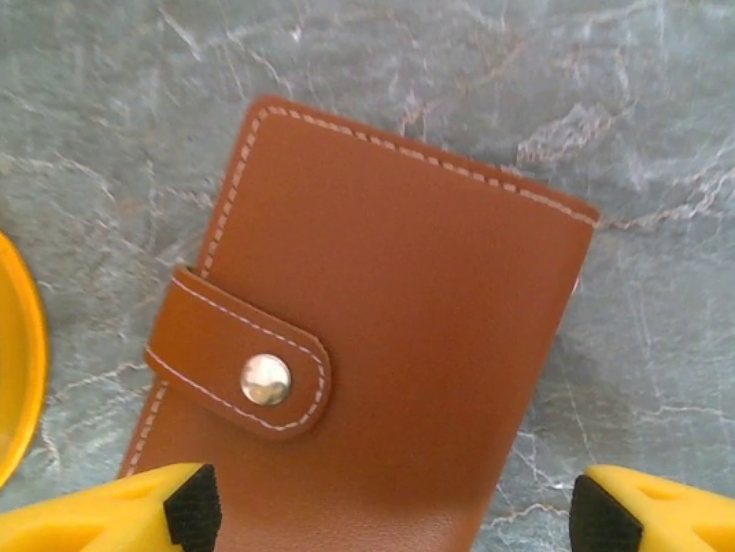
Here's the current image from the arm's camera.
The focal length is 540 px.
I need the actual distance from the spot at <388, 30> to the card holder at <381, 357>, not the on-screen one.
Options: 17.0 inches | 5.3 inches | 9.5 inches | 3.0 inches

3.0 inches

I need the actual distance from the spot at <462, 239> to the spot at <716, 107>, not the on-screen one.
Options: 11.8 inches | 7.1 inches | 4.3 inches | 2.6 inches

2.6 inches

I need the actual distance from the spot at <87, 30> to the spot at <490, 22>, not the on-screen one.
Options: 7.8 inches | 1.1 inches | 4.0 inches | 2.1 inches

4.0 inches

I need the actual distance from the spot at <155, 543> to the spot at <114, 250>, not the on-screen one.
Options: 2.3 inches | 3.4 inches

3.4 inches

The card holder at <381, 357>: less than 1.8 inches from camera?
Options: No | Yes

No

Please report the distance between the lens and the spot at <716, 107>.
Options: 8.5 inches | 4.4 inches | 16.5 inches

4.4 inches

